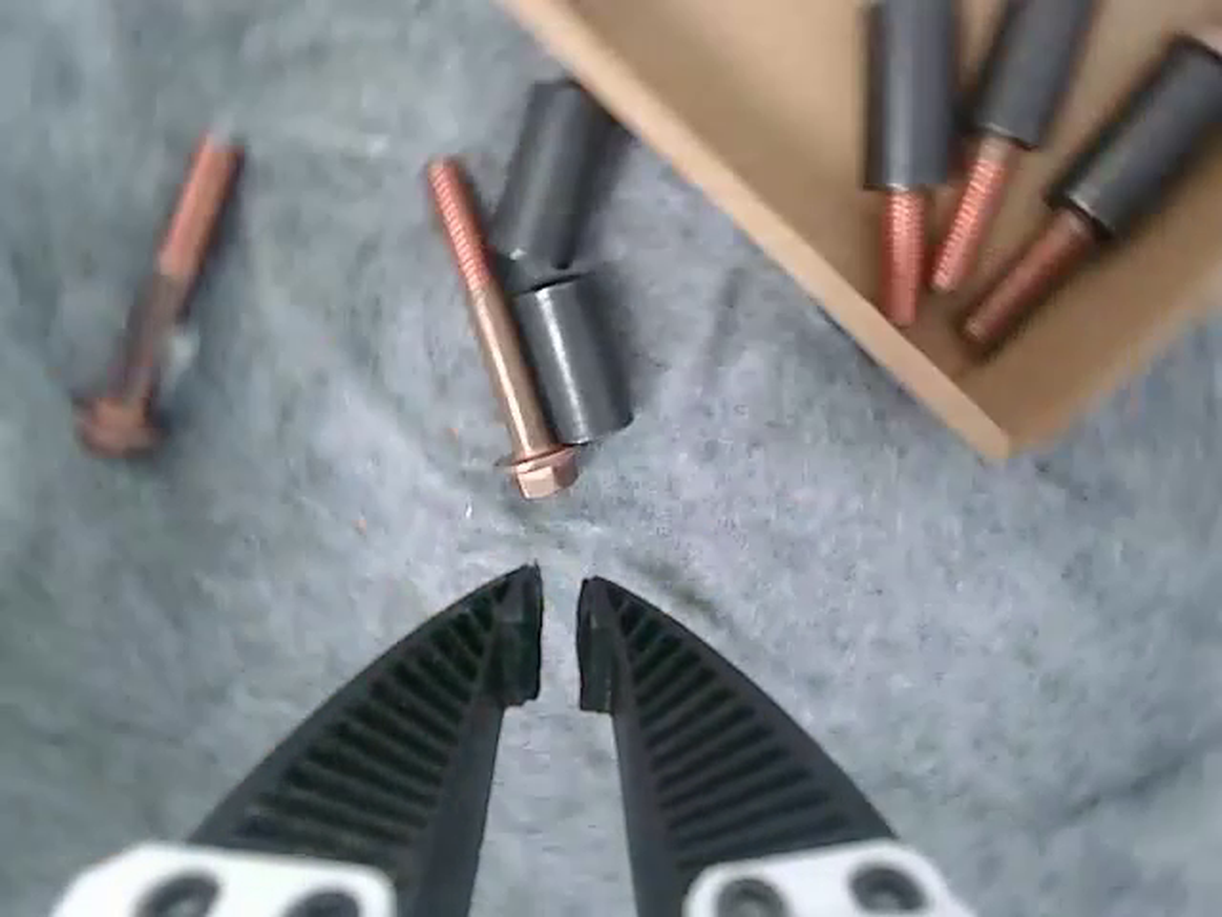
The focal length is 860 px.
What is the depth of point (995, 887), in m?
0.240
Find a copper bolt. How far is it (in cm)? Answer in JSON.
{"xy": [541, 463], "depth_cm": 19.7}
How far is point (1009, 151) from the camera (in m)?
0.181
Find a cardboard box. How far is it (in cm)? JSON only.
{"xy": [739, 90], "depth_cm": 18.5}
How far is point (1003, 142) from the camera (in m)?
0.180
